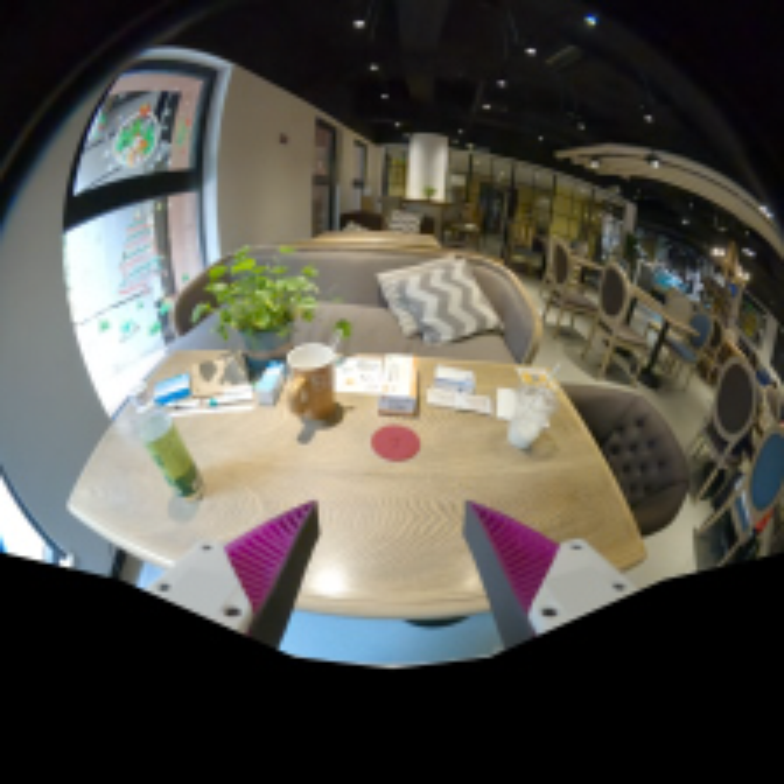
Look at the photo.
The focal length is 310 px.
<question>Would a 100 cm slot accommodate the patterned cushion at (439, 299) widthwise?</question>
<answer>Yep.</answer>
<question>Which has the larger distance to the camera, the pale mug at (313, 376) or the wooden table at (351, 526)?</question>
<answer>The pale mug.</answer>
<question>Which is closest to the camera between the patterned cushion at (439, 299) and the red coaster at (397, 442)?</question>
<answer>The red coaster.</answer>
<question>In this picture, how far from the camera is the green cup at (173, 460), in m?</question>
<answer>About 0.355 m.</answer>
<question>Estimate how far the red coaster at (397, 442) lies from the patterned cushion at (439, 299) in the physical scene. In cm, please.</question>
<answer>About 98.6 cm.</answer>
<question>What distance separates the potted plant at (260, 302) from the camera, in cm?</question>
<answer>About 60.1 cm.</answer>
